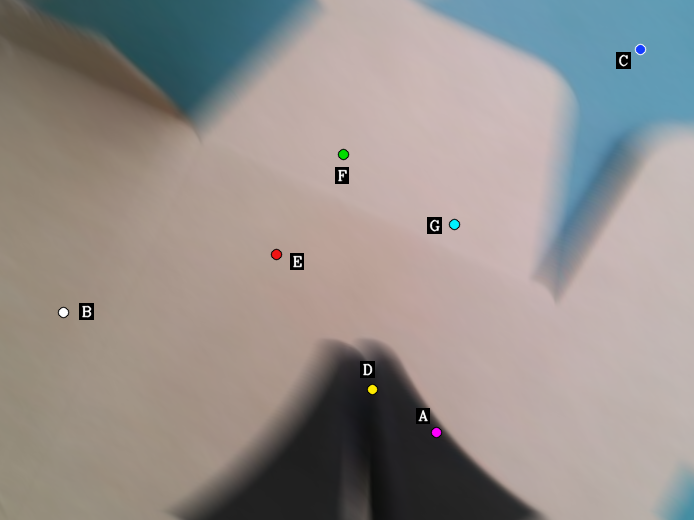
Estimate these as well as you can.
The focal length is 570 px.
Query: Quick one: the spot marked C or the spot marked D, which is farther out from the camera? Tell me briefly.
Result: The spot marked C is further.
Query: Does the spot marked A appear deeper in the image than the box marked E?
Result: no
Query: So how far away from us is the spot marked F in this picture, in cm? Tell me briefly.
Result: Its depth is about 26.7 centimetres.
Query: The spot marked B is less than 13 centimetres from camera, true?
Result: no
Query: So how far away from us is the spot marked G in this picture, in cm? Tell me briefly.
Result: I'd say 26.8 centimetres.
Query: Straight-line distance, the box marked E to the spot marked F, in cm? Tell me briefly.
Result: Approximately 5.7 centimetres.
